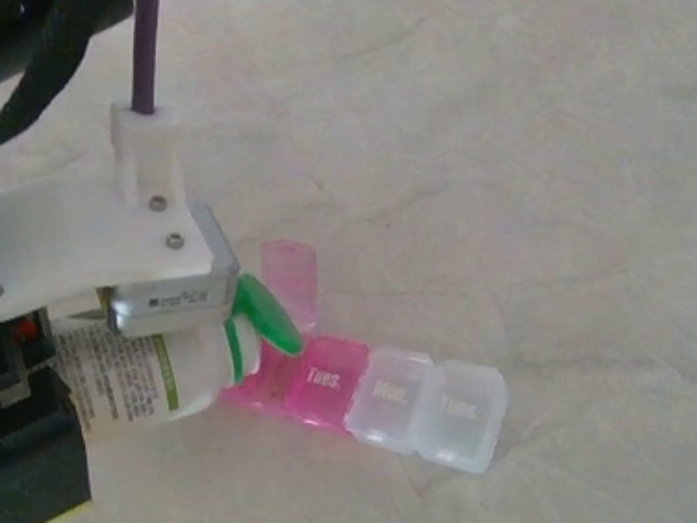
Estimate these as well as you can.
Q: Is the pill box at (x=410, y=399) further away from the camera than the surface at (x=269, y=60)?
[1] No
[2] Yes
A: 1
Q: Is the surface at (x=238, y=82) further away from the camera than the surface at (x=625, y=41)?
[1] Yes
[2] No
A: 1
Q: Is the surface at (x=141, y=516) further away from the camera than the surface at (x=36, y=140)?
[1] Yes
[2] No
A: 2
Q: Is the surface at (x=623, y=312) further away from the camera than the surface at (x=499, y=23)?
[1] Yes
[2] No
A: 2
